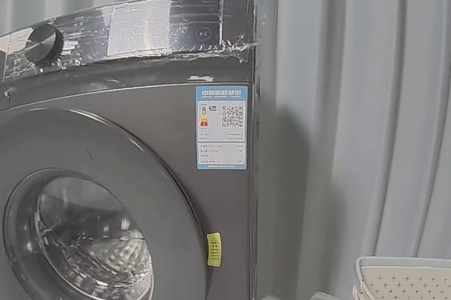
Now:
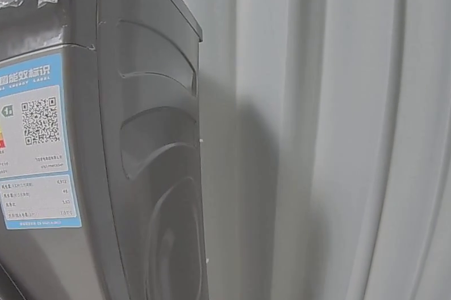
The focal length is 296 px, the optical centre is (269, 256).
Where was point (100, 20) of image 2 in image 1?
[256, 70]
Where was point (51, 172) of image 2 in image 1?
[235, 141]
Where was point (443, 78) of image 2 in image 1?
[432, 92]
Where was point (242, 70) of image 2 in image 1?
[282, 85]
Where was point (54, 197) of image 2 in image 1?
[234, 154]
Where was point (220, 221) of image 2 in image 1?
[262, 200]
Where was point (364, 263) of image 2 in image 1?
[372, 236]
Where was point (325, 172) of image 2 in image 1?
[342, 164]
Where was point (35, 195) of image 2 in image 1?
[222, 151]
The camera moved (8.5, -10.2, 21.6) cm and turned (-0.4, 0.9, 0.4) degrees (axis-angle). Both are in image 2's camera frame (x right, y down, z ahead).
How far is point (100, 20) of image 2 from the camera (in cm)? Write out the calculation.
Match in image 1: (256, 70)
Lens distortion: too large to triangulate
Estimated depth ≈ 14.4 cm
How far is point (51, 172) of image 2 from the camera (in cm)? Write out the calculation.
Match in image 1: (235, 141)
Lens distortion: too large to triangulate
Estimated depth ≈ 15.7 cm
